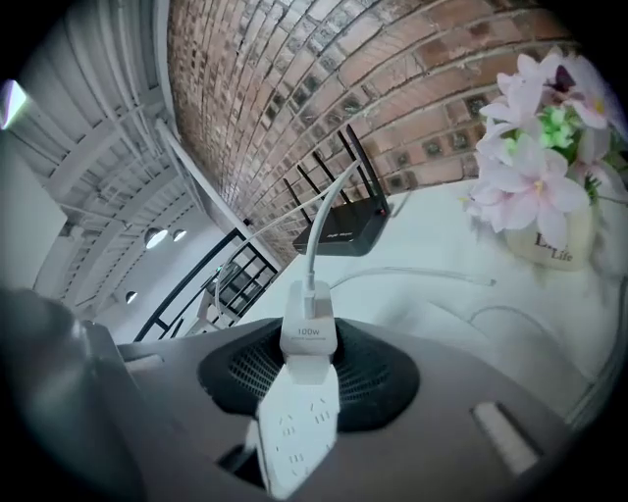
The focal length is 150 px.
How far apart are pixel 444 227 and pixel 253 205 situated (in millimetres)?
1240

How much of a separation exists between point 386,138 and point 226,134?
0.857 metres

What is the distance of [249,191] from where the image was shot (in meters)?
1.017

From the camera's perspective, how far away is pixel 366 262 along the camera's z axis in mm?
258

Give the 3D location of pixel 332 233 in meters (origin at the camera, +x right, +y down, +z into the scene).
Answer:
(0.044, -0.029, 0.328)

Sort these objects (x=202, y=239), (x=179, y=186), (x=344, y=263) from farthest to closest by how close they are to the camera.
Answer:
(x=202, y=239) > (x=179, y=186) > (x=344, y=263)

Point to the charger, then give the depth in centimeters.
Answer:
(308, 333), 8.2 centimeters

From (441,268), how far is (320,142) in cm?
45.9

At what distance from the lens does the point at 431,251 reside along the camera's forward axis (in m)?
0.183

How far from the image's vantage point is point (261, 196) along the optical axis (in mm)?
951

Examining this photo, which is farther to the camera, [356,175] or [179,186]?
[179,186]

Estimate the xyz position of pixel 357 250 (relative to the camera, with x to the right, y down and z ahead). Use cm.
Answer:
(8.5, 0.7, 27.0)

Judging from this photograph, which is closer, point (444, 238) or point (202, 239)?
point (444, 238)

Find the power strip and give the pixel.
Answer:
[293, 431]

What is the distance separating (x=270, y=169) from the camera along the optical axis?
669 mm

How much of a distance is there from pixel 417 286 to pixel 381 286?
51mm

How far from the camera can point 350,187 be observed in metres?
0.472

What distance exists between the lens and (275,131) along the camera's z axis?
18.69 inches

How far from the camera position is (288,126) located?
0.425 m
